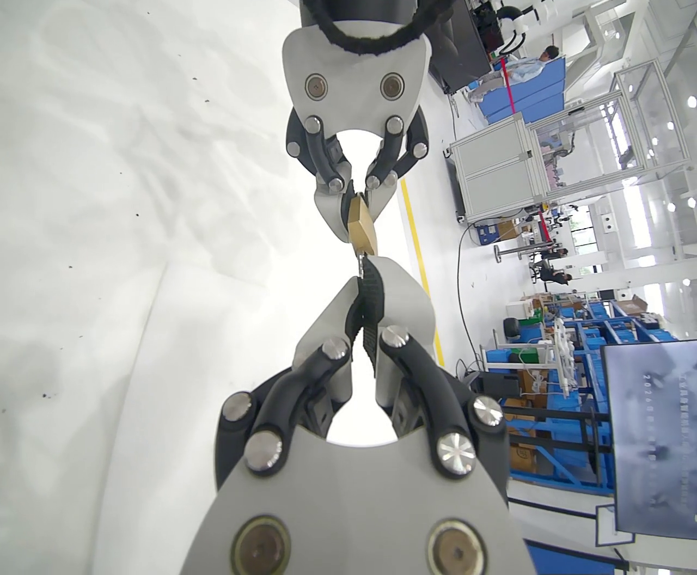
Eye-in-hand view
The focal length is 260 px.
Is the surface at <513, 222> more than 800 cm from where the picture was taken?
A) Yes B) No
B
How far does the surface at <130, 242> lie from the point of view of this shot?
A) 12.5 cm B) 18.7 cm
B
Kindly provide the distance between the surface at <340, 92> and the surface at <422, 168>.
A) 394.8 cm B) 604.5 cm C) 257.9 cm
C
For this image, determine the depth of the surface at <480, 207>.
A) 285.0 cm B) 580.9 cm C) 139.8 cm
A
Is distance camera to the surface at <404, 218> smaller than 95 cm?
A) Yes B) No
B
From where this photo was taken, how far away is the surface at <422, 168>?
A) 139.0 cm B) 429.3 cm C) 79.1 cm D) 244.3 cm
D
